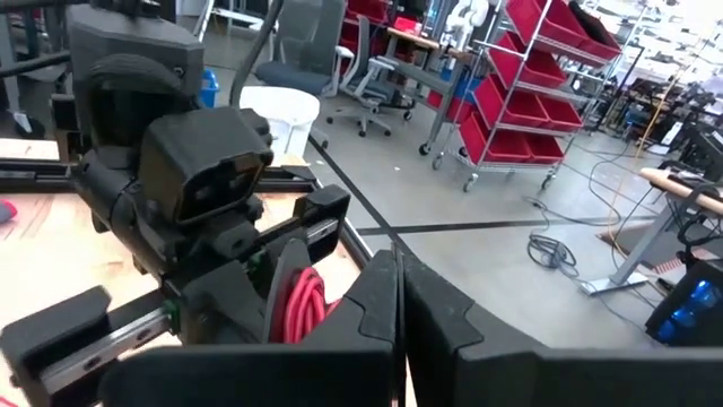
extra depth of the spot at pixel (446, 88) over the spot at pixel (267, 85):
0.6 m.
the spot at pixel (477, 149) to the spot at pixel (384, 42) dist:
1.6 m.
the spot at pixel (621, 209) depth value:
3.5 m.
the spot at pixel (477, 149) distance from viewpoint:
3.0 m.
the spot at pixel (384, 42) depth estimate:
3.8 m.
